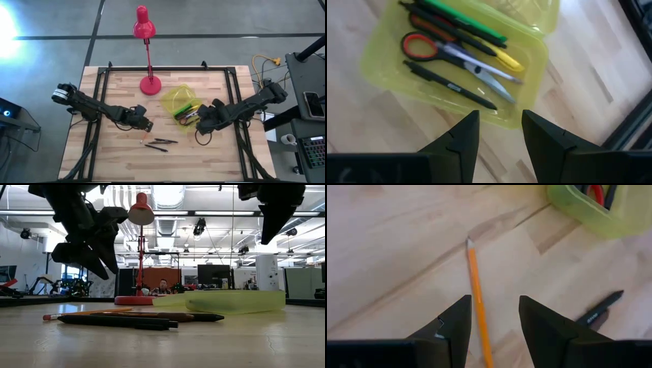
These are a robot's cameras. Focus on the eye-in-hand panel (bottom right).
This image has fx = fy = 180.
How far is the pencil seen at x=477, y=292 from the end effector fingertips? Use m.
0.069

